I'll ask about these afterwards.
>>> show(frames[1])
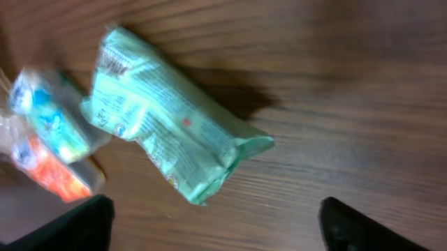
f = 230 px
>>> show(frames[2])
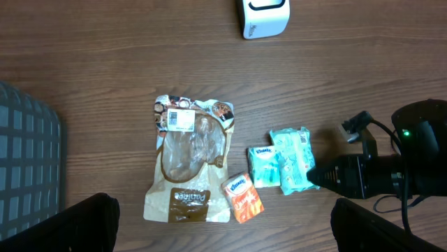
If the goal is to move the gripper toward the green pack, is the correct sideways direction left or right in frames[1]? left
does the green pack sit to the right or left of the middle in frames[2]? right
